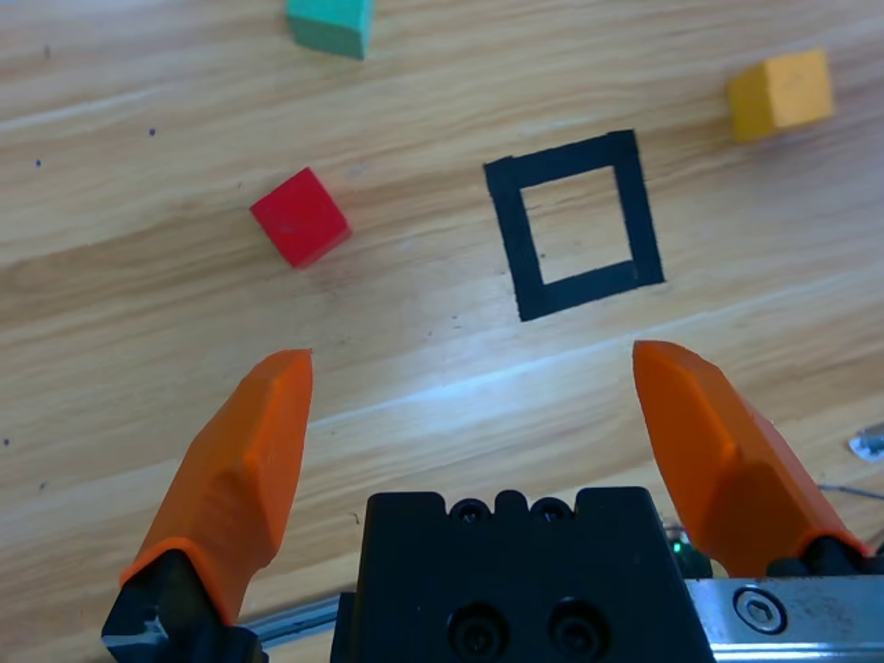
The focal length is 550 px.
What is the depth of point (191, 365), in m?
0.334
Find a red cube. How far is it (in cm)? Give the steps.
Location: (299, 214)
Edges: (278, 186), (325, 253)
Size in pixels = sqrt((325 - 278)^2 + (253 - 186)^2) = 82 px
Actual size: about 4.3 cm
Distance from the camera = focal length * actual size / size in pixels = 550 * 4.3 / 82 = 28.8 cm
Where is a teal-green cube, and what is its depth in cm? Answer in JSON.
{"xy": [333, 26], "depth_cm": 29.1}
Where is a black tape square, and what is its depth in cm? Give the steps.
Location: (615, 151)
Edges: (558, 147), (595, 299)
Size in pixels = sqrt((595 - 558)^2 + (299 - 147)^2) = 156 px
Actual size: about 10.0 cm
Distance from the camera = focal length * actual size / size in pixels = 550 * 10.0 / 156 = 35.3 cm
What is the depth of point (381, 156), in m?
0.335
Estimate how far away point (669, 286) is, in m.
0.362
